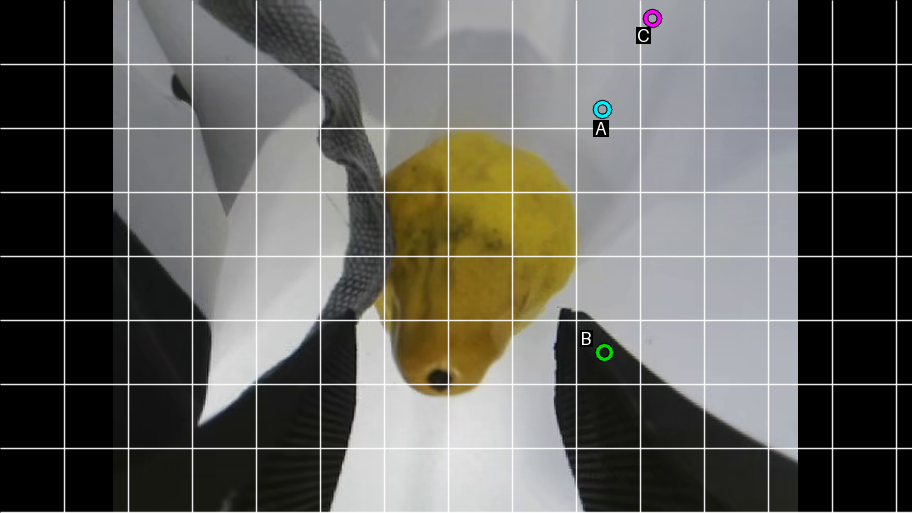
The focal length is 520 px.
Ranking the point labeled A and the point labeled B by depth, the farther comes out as the point labeled A.
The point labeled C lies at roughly 7 in from the camera.
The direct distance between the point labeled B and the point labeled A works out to 5 in.
